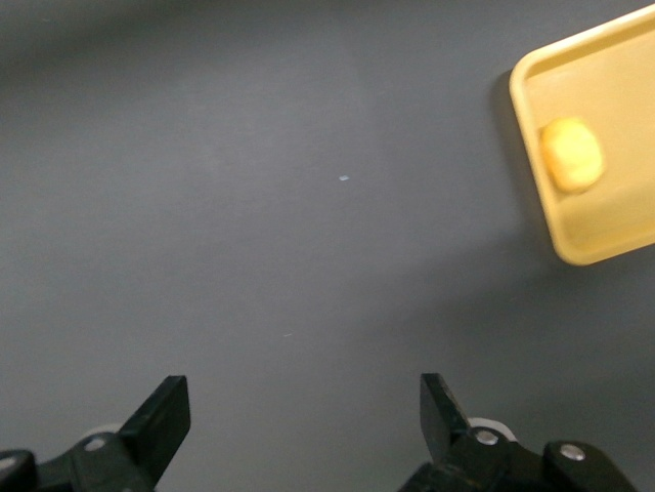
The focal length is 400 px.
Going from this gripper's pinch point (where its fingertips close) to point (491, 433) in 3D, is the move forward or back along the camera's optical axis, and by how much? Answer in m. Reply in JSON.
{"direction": "back", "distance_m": 0.057}

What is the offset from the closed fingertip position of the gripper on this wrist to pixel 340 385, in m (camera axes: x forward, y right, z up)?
(0.389, 0.024, -0.127)

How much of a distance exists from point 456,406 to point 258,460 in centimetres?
54.0

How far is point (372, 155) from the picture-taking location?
50.3cm

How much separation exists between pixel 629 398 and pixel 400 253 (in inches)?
14.66

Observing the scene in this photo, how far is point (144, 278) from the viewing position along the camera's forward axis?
1.780 feet

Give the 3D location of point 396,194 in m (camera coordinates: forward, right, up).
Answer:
(0.509, 0.084, 0.072)

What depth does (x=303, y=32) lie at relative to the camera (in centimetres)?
48.5

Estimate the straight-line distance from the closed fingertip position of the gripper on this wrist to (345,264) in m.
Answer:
0.366

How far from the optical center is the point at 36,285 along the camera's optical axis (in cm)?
55.2

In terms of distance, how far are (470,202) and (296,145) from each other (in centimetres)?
23.4

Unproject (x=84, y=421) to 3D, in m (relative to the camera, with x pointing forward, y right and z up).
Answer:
(0.581, -0.364, -0.253)

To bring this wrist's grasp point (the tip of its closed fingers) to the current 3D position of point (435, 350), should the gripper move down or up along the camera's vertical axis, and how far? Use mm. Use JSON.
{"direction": "down", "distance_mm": 73}

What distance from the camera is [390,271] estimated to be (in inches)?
20.67

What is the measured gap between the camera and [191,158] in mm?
515

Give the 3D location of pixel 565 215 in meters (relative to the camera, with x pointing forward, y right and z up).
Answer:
(0.501, 0.299, 0.044)

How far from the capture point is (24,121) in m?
0.518

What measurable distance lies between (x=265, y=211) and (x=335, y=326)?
18.0cm

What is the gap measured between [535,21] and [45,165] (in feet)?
2.131

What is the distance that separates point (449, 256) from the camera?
51.8cm

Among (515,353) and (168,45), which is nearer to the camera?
(168,45)

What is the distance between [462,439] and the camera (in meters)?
0.108

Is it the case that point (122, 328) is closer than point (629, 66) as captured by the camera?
No

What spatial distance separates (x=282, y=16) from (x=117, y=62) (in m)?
0.219
